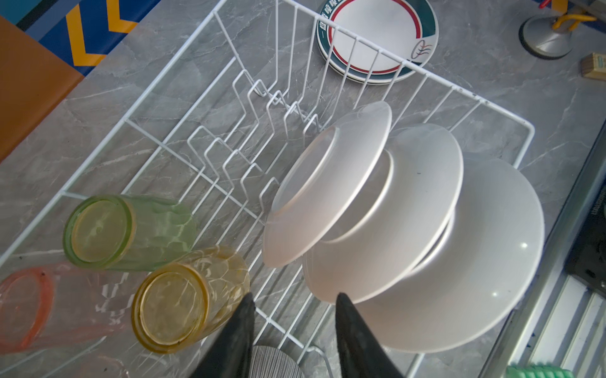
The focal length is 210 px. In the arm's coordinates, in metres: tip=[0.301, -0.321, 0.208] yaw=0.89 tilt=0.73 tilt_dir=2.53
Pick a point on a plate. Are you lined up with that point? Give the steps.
Plate: pixel (445, 305)
Spot straight below the gripper: (302, 267)
Offset right in the picture ≈ 0.091 m
Offset up in the picture ≈ -0.009 m
Picture right, in the arm's axes = (cos(yaw), sin(yaw)) = (cos(0.89), sin(0.89)) = (0.629, 0.777)
Picture up, in the arm's axes = (-sin(yaw), cos(yaw)) = (-0.777, 0.629)
Move = offset right × picture right + offset up × picture up = 0.091 × (0.629, 0.777) + (-0.009) × (-0.777, 0.629) = (0.064, 0.065) m
Target = tip + move = (0.301, -0.321) + (0.064, 0.065) = (0.365, -0.256) m
Length of the move = √(0.064² + 0.065²) = 0.091 m
Lined up (within 0.02 m)? 0.091 ≥ 0.02, so no
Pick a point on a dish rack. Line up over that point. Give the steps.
Dish rack: pixel (266, 104)
Spot straight below the gripper: (302, 267)
Offset right in the picture ≈ -0.054 m
Offset up in the picture ≈ 0.228 m
Picture right, in the arm's axes = (cos(yaw), sin(yaw)) = (cos(0.89), sin(0.89)) = (0.629, 0.777)
Picture up, in the arm's axes = (-sin(yaw), cos(yaw)) = (-0.777, 0.629)
Move = offset right × picture right + offset up × picture up = -0.054 × (0.629, 0.777) + 0.228 × (-0.777, 0.629) = (-0.211, 0.101) m
Target = tip + move = (0.301, -0.321) + (-0.211, 0.101) = (0.090, -0.220) m
Length of the move = √((-0.211)² + 0.101²) = 0.234 m
Lined up to begin with (within 0.02 m)? 0.234 ≥ 0.02, so no
